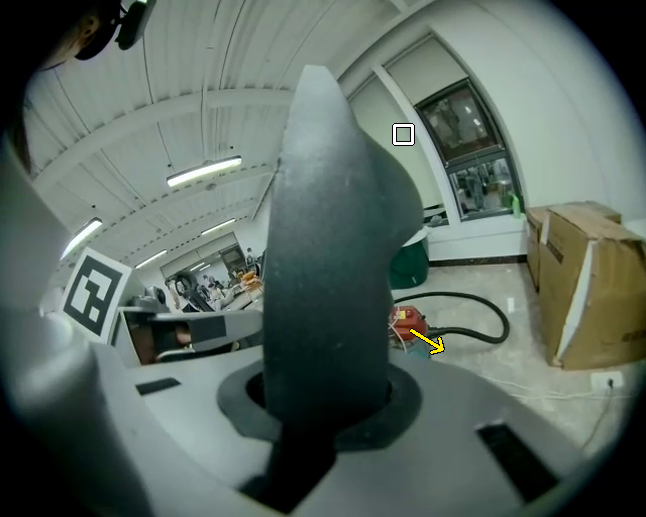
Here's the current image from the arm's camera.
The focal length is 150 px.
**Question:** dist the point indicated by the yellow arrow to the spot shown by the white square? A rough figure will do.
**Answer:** 212 cm

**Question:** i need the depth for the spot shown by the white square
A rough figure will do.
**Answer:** 135 cm

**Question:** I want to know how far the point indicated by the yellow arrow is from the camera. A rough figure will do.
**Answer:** 75 cm

